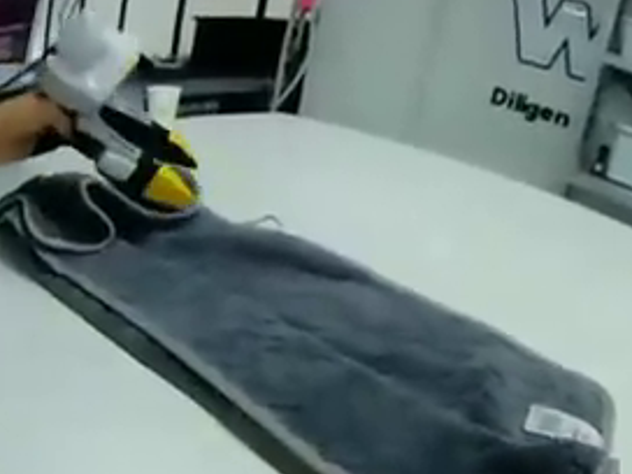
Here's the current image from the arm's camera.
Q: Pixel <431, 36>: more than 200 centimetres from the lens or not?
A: yes
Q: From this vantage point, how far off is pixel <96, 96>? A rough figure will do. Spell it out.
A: thirty-seven centimetres
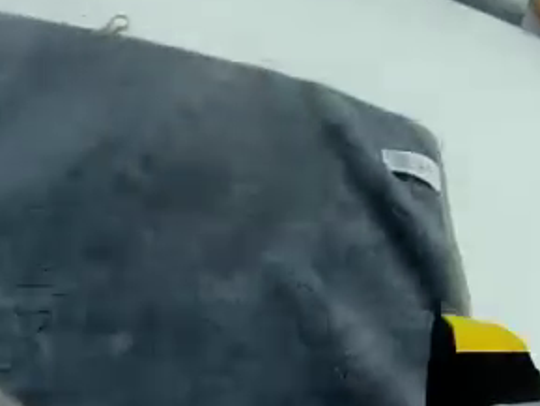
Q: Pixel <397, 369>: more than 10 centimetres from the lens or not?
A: yes
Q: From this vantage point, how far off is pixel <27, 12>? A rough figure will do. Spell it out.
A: forty centimetres
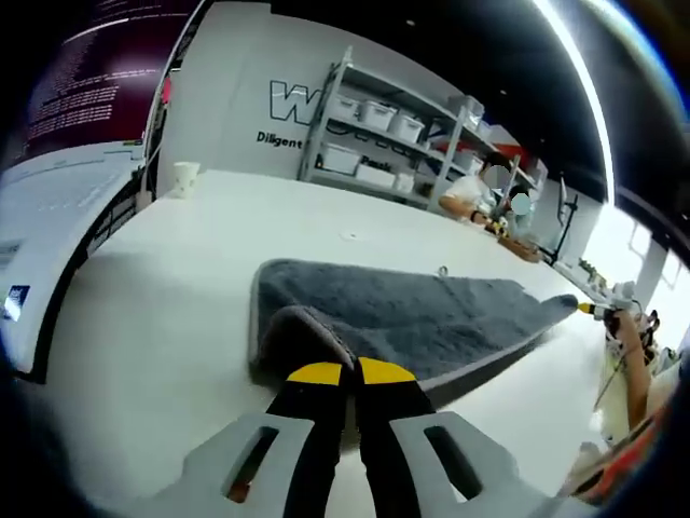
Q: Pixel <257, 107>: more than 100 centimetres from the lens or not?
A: yes
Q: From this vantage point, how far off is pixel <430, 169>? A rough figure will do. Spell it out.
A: three hundred two centimetres
